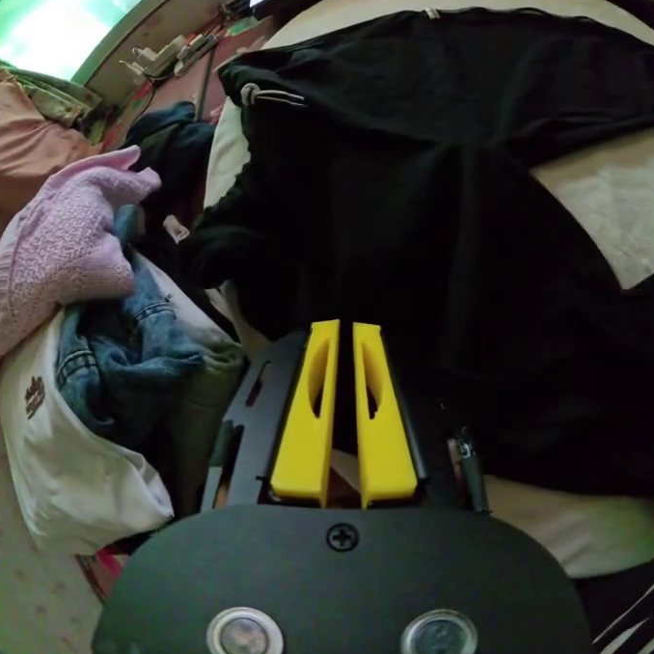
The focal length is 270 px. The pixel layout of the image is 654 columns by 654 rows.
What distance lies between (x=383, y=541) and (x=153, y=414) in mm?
232

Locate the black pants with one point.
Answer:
(458,176)

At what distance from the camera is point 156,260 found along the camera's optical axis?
0.357 m

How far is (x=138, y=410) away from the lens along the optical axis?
19.2 cm

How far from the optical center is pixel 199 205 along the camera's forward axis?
467 mm

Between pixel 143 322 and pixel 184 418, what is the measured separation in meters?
0.100

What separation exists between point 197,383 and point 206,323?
0.318ft

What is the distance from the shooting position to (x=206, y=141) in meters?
0.454

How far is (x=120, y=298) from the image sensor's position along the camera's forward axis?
0.226m

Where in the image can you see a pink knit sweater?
(63, 244)

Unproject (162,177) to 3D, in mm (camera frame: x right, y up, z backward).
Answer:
(-332, 296, -440)

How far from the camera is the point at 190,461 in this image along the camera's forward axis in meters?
0.250

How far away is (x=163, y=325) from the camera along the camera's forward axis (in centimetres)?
23.6

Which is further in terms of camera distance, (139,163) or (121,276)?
(139,163)

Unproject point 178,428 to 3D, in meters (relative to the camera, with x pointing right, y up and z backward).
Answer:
(-0.148, -0.099, -0.237)

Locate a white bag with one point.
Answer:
(72, 460)

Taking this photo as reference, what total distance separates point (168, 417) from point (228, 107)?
0.497 metres

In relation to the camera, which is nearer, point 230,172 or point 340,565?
point 340,565

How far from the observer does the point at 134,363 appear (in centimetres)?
20.8

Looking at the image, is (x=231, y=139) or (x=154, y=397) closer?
(x=154, y=397)
